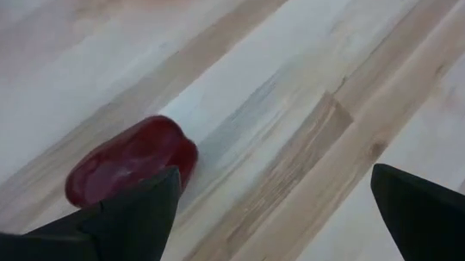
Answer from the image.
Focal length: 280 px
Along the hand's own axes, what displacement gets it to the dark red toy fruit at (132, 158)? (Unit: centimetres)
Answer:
left by 8.6 centimetres / down by 2.3 centimetres / forward by 6.5 centimetres
